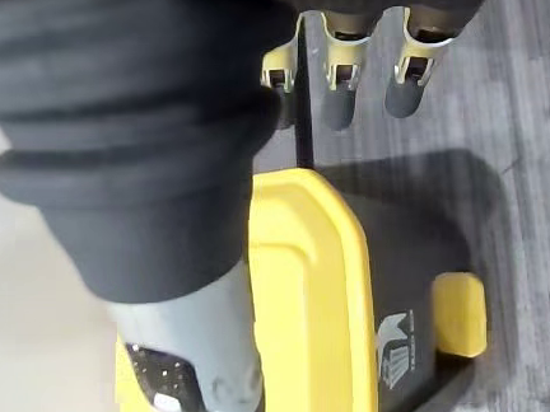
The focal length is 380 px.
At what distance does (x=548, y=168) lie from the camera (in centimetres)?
50.5

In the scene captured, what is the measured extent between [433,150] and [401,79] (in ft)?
1.644

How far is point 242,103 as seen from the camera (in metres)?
0.053

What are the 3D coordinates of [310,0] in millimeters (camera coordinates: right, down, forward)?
(7, -43, 78)

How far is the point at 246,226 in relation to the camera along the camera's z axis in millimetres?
63

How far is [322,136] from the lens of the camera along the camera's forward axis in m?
0.765

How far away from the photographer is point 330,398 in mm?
258

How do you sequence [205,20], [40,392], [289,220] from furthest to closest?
[40,392]
[289,220]
[205,20]

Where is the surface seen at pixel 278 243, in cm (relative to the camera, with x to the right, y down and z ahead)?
(0.3, 2.7, 28.4)

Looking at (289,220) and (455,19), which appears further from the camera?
(289,220)

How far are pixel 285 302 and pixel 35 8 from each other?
25.3cm

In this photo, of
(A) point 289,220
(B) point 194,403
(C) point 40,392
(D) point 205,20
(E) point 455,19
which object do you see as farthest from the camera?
(C) point 40,392

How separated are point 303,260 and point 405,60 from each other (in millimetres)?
163

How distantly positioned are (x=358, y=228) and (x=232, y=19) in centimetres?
23.8

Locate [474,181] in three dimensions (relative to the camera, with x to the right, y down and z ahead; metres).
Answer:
(0.302, -0.038, 0.568)

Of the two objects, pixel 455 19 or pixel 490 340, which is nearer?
pixel 455 19

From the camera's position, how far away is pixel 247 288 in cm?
6.7

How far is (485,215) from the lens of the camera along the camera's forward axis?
557 mm

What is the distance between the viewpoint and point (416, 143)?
63.1 centimetres

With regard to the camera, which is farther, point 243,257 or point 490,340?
point 490,340

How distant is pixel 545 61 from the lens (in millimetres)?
506

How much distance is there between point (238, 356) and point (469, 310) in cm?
55.6

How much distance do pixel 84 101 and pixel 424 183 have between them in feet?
2.090
